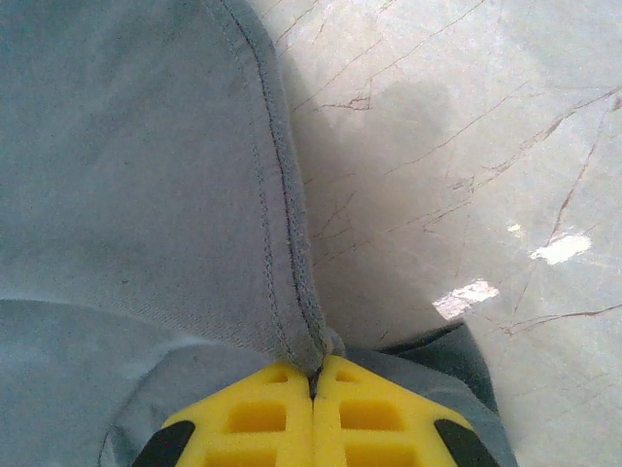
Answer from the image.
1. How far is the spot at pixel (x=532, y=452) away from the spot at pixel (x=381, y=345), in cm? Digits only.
7.5
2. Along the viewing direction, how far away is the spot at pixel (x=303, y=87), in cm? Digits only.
13.5
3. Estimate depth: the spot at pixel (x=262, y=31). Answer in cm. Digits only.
13.2
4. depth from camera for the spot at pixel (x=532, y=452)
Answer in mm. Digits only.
154
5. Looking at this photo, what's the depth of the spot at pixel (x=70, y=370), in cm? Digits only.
18.1
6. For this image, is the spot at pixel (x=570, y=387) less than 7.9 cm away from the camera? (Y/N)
N
